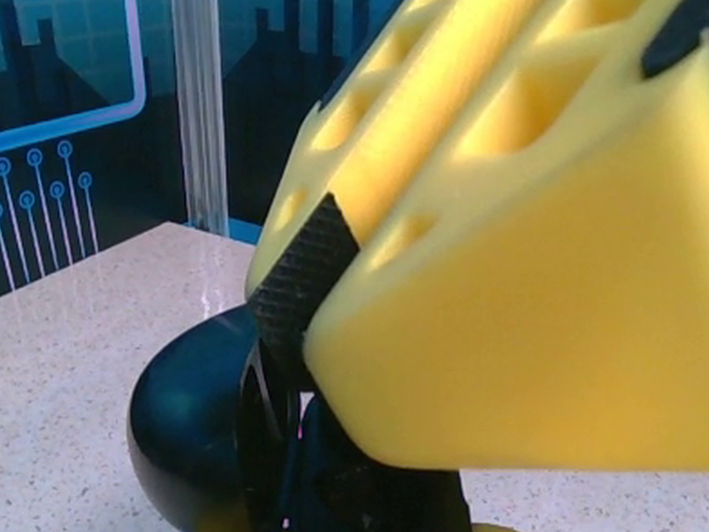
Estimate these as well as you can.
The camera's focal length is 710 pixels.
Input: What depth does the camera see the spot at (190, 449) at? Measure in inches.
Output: ~2.7in.
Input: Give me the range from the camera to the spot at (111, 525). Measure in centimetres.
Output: ~43.9cm.
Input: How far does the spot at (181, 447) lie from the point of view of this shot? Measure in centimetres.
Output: ~6.8cm.
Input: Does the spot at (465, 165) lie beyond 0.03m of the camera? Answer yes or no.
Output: Yes.
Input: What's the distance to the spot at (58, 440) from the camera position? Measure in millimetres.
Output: ~512mm.
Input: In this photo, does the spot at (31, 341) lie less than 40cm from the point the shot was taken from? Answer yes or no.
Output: No.
